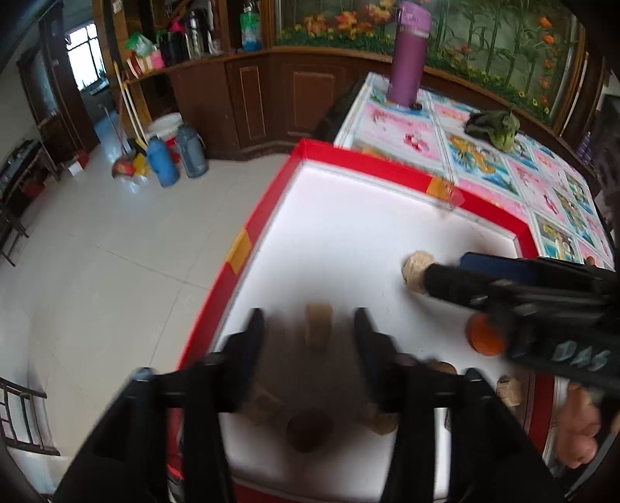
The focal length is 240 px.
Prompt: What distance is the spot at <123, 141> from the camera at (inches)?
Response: 52.9

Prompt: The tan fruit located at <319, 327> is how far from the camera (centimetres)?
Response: 11.9

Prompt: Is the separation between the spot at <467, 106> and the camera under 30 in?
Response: yes

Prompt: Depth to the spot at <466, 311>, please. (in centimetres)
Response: 14.1

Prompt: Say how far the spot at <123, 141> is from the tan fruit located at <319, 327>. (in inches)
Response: 85.5

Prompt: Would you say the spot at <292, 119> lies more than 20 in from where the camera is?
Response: yes

